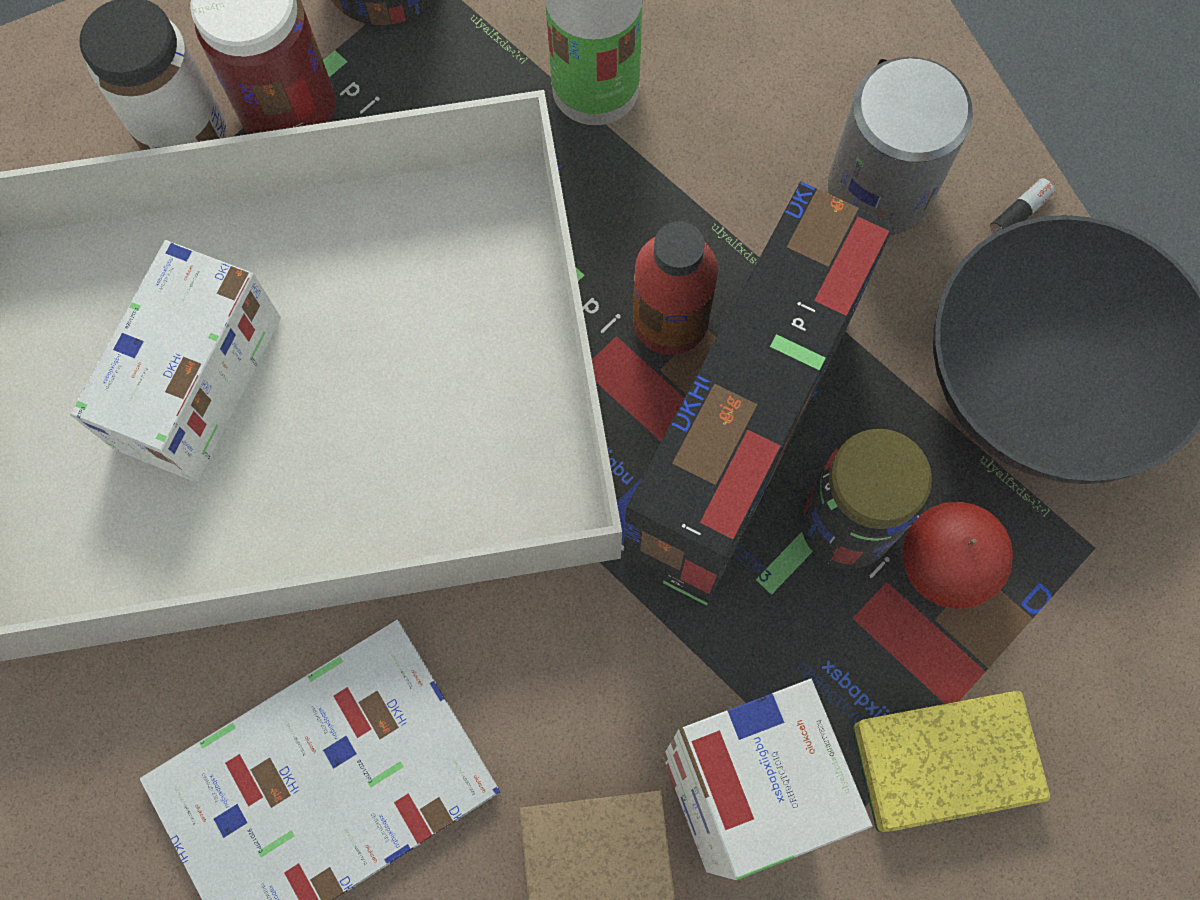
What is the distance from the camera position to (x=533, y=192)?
922 mm

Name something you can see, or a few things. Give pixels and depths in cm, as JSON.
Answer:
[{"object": "bowl", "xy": [1071, 349], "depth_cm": 88.5}]

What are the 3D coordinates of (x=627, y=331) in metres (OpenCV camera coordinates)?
(0.019, -0.080, 0.895)

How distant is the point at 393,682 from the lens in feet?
2.675

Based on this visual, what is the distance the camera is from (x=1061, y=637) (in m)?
0.834

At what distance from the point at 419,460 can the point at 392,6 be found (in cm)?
33.1

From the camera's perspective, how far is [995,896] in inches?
31.10

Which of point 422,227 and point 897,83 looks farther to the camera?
point 422,227

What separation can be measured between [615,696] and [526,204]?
0.343 m

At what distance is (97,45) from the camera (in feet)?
2.696

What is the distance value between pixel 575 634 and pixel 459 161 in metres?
0.340

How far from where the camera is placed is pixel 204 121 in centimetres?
89.6

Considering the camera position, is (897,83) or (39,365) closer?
(897,83)

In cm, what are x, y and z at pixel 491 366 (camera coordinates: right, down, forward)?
(-7.3, -5.6, 88.5)

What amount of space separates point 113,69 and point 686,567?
0.466 meters

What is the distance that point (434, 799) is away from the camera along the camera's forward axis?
79.5 centimetres

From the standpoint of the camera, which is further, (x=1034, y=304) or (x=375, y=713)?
(x=1034, y=304)

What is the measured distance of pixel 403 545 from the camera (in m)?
0.851
